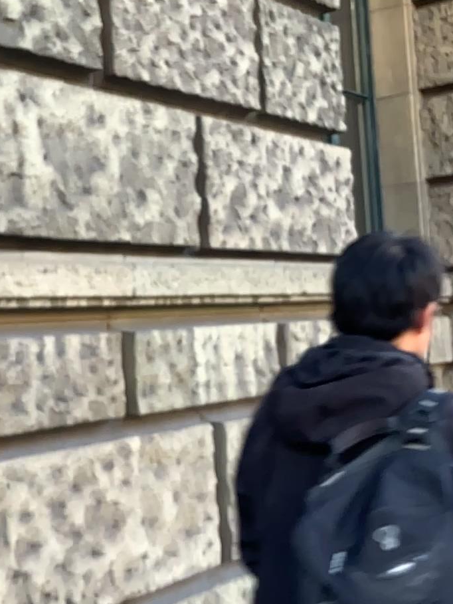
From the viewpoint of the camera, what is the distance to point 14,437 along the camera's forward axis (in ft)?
9.31

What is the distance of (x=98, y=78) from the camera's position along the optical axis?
3.09 metres

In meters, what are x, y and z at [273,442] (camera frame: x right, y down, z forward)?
(0.08, 0.25, 1.95)

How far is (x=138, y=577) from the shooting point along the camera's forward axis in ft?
10.2

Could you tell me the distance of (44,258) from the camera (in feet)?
9.43

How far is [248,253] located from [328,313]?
168 centimetres

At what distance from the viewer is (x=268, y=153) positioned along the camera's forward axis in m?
3.88

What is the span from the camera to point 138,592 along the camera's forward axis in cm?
311

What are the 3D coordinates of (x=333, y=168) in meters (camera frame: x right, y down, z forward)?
(0.43, -0.54, 4.31)

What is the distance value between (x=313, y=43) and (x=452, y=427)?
271 centimetres

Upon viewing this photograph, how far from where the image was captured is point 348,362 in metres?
1.93

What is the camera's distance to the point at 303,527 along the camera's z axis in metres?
1.81

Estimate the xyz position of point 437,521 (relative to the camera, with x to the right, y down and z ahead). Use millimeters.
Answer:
(332, 346, 1734)

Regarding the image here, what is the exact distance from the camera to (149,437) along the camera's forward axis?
3.20 m
